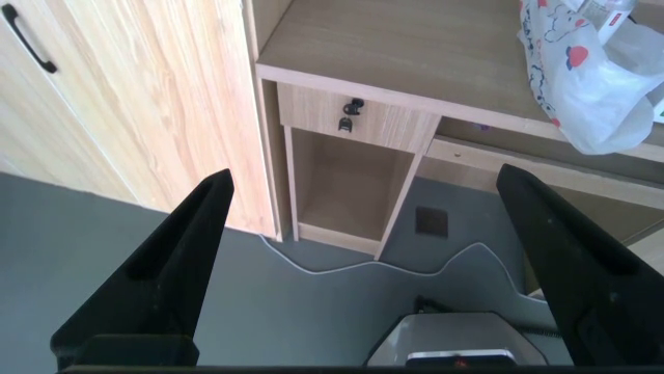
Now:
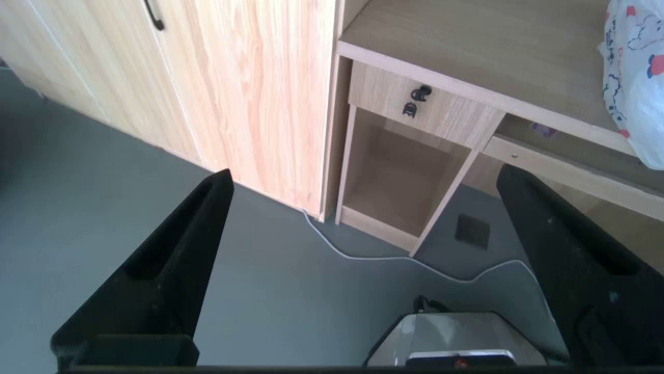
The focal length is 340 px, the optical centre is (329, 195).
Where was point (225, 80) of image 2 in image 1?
[142, 117]
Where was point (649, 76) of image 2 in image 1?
[569, 68]
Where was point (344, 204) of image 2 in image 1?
[300, 221]
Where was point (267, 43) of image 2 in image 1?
[178, 74]
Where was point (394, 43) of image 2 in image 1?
[317, 57]
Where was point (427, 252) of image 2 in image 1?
[391, 252]
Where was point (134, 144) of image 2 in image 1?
[59, 193]
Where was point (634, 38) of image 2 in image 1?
[549, 30]
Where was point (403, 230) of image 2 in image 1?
[363, 236]
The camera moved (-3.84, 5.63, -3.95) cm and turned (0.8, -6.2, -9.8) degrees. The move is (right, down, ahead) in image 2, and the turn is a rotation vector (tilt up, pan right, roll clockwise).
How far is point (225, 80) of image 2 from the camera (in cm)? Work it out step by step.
Match in image 1: (142, 117)
Lens distortion: small
With the camera's turn undone = (142, 117) rotated by (-0.8, 6.2, 9.8) degrees = (202, 100)
Disparity in x = 202 - 225 = -23 px
Pixels from centre = 202 - 329 = -127 px
Depth = (focal length * move right - pixels from centre * move ahead) / disparity = (340 * (-3.84) - (-127) * (-3.95)) / (-23) = (-1305.6 - 501.65) / (-23) = -1807.25 / (-23) = 78.6 cm
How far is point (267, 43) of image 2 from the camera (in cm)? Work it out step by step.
Match in image 1: (178, 74)
Lens distortion: small
With the camera's turn undone = (178, 74) rotated by (-0.8, 6.2, 9.8) degrees = (242, 64)
Disparity in x = 242 - 267 = -25 px
Pixels from centre = 242 - 329 = -87 px
Depth = (focal length * move right - pixels from centre * move ahead) / disparity = (340 * (-3.84) - (-87) * (-3.95)) / (-25) = (-1305.6 - 343.65) / (-25) = -1649.25 / (-25) = 66.0 cm
